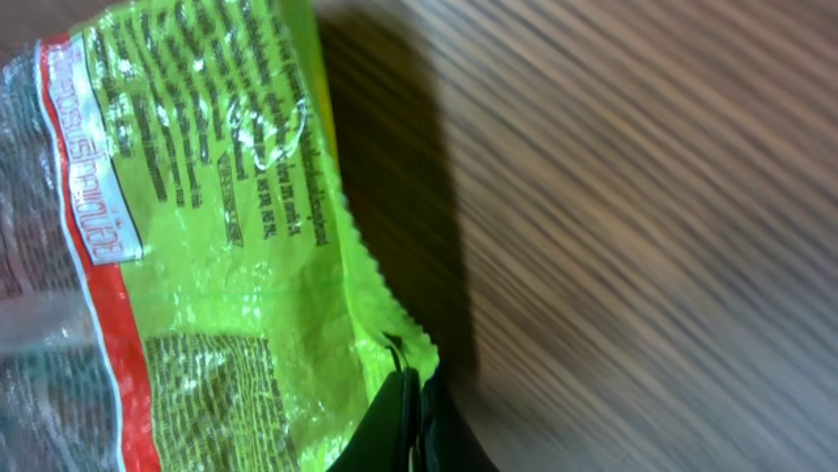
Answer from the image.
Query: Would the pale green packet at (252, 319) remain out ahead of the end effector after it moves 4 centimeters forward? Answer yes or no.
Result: No
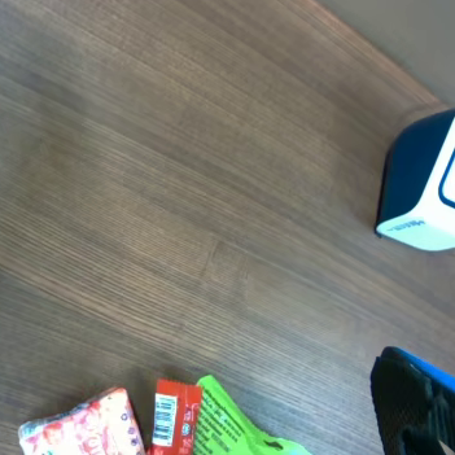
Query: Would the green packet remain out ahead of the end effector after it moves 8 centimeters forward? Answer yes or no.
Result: Yes
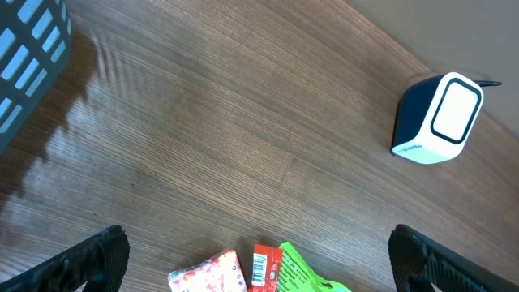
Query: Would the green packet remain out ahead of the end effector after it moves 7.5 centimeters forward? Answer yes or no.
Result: Yes
